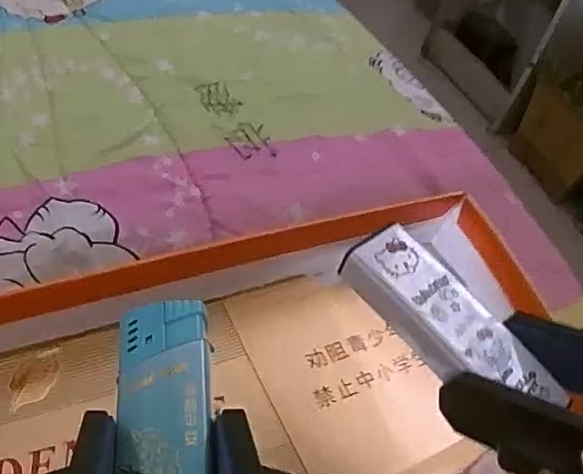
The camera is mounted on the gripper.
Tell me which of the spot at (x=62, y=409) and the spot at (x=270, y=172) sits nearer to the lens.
spot at (x=62, y=409)

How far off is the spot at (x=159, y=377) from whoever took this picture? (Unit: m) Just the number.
0.121

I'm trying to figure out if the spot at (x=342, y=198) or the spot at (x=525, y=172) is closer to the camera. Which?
spot at (x=342, y=198)

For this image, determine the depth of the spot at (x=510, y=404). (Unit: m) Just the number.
0.124

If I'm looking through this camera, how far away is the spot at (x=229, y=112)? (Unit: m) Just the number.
0.280

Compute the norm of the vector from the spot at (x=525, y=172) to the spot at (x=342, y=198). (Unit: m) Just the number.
1.183

